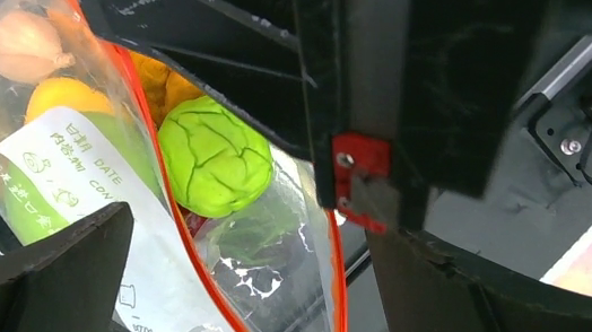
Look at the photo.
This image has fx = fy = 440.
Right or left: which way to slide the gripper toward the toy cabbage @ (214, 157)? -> My answer: left.
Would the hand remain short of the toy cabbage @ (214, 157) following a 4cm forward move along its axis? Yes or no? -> yes
